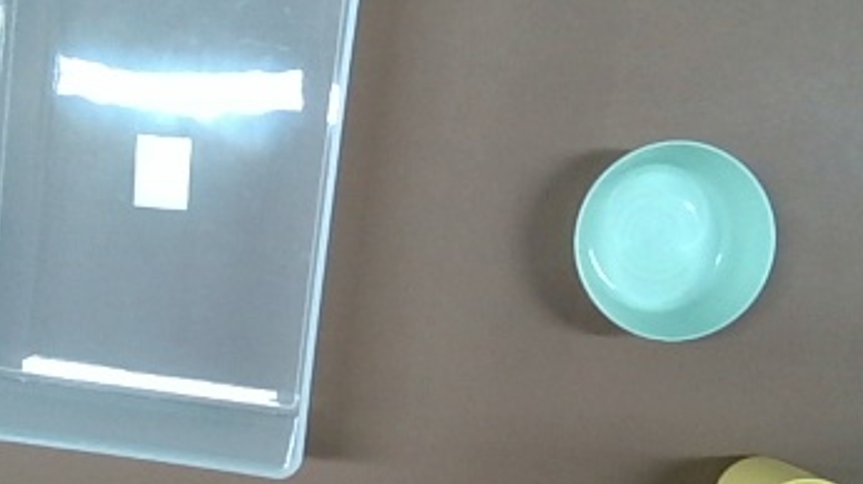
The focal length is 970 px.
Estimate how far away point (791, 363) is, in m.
0.632
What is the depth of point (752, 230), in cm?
59.3
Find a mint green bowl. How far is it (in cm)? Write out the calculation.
Pixel: (674, 238)
Edge pixels: (604, 312), (747, 169)
Size in pixels = sqrt((747 - 604)^2 + (312 - 169)^2) = 202 px
Physical size: about 12.2 cm
Depth = focal length * physical size / size in pixels = 970 * 12.2 / 202 = 58.6 cm
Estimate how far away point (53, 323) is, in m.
0.638
